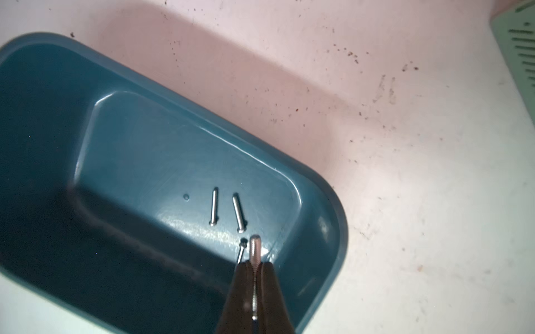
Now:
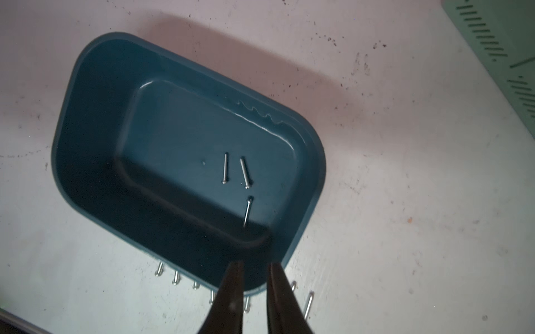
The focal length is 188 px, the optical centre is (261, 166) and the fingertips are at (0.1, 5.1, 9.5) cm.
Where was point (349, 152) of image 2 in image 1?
[362, 193]
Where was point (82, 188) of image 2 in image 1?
[17, 242]
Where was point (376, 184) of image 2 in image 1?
[388, 230]
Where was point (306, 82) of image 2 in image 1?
[318, 106]
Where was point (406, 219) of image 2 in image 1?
[416, 267]
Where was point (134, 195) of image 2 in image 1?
[96, 238]
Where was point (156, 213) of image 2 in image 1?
[126, 261]
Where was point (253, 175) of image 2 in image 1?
[248, 214]
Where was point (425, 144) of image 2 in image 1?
[447, 188]
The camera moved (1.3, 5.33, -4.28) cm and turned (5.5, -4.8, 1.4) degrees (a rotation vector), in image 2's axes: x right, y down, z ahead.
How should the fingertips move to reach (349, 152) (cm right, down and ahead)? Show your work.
Match in image 1: (362, 193)
Lens distortion: small
Without the rotation = (362, 193) rotated by (-5.5, 4.8, -1.4) degrees = (386, 211)
Shift in y = 211 - 152 = 59 px
Pixels from centre = 211 - 166 = 45 px
Depth = (focal length · move down - pixels from centre · move ahead) / shift = (188 · 5.33 - 45 · (-4.28)) / 59 = (1002.04 - (-192.6)) / 59 = 1194.64 / 59 = 20.2 cm
Right of the camera = (x - centre x) · depth / focal length = (349 - 261) · 20.2 / 188 = 9.5 cm
Down from the camera = (y - centre y) · depth / focal length = (152 - 166) · 20.2 / 188 = -1.5 cm
From the fingertips = (right, down, depth) - fingertips = (9.5, -1.5, 20.2) - (0.1, 5.1, 9.5) = (9.4, -6.6, 10.7) cm
Between the fingers? no
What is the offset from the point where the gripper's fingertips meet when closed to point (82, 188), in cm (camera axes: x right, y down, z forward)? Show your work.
Match in image 1: (17, 242)
Lens distortion: small
Without the rotation = (17, 242) rotated by (-5.5, 4.8, -1.4) degrees = (48, 261)
Shift in y = 261 - 188 = 73 px
Pixels from centre = 261 - 166 = 95 px
Depth = (focal length · move down - pixels from centre · move ahead) / shift = (188 · 5.33 - 95 · (-4.28)) / 73 = (1002.04 - (-406.6)) / 73 = 1408.64 / 73 = 19.3 cm
Right of the camera ≈ -18.4 cm
Down from the camera ≈ 2.1 cm
From the fingertips = (right, down, depth) - fingertips = (-18.4, 2.1, 19.3) - (0.1, 5.1, 9.5) = (-18.5, -3.0, 9.8) cm
Between the fingers? no
